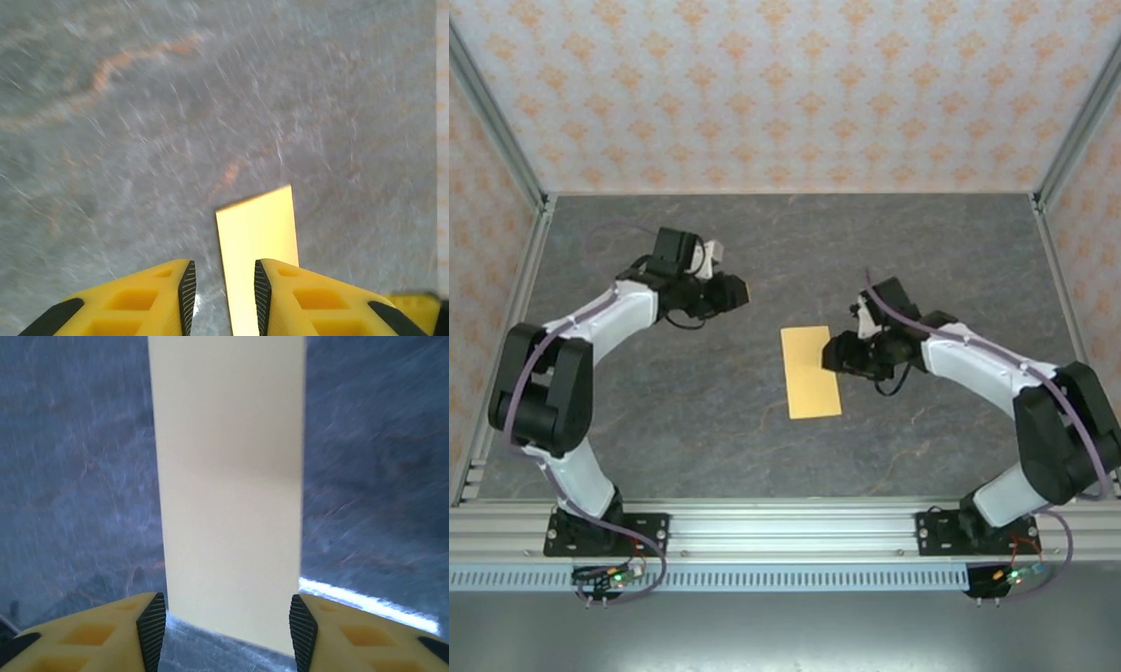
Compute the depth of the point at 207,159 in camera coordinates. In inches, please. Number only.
8.1
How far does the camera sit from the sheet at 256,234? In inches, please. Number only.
9.4
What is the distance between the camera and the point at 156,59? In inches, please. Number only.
7.1
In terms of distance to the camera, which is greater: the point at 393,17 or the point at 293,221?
point at 393,17
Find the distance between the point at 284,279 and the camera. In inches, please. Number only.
2.9
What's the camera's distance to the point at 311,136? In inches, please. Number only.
11.3
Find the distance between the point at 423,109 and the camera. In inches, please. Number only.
20.1
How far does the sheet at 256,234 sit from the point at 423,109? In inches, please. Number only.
18.6
